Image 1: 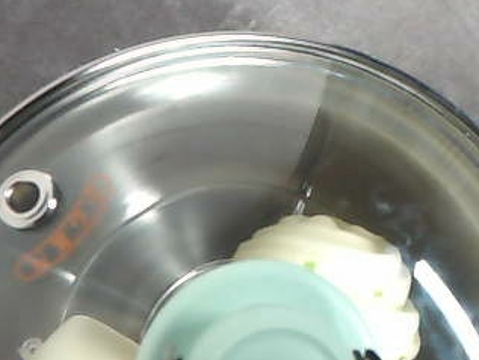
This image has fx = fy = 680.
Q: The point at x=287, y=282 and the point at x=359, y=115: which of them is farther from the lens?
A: The point at x=359, y=115
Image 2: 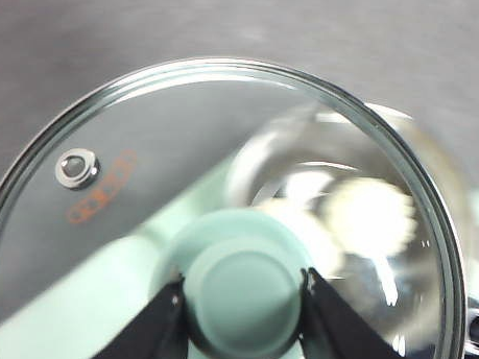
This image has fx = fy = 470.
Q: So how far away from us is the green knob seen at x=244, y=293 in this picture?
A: 107 mm
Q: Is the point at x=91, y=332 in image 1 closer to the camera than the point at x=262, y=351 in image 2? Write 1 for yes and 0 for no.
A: 0
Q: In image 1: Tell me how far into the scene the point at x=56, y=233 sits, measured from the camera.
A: 168 mm
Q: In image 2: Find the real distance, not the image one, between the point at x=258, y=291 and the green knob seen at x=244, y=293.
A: 3 mm
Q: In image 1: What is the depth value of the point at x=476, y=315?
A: 168 mm
